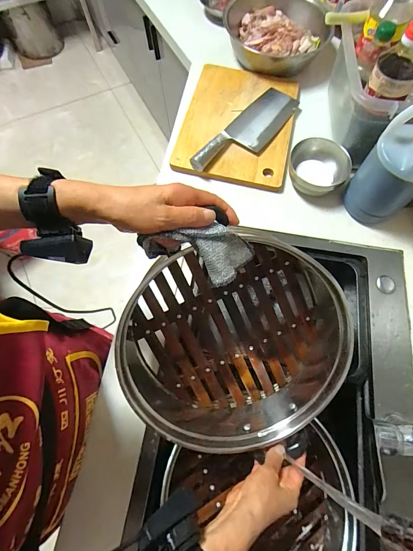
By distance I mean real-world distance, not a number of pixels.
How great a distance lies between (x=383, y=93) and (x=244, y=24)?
19.88 inches

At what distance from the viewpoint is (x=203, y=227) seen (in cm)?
33.5

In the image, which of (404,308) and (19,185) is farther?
(404,308)

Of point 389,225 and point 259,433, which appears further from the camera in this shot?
point 389,225

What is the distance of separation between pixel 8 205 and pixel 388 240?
0.646 metres

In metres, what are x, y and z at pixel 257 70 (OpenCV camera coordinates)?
(0.131, -0.525, 0.714)

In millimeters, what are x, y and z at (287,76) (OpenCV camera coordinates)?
(209, -512, 712)

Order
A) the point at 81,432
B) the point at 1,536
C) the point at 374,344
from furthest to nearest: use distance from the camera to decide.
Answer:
1. the point at 374,344
2. the point at 81,432
3. the point at 1,536

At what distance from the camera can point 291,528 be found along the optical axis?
54.7 centimetres

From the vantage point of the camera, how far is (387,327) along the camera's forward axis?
543 mm

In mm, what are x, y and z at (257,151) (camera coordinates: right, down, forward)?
(118, -283, 643)

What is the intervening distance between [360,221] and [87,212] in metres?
0.539

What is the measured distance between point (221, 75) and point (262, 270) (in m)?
0.557

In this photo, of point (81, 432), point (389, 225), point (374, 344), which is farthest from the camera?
point (389, 225)

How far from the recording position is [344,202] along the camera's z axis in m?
0.603

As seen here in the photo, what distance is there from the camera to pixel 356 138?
1.810 feet

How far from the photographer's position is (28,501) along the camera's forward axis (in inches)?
11.25

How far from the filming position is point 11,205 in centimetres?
31.8

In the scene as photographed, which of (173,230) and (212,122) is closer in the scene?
(173,230)

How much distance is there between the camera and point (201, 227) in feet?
1.094

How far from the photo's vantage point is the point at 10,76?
179.3cm

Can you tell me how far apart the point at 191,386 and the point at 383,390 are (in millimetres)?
337

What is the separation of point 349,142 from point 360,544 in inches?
27.73
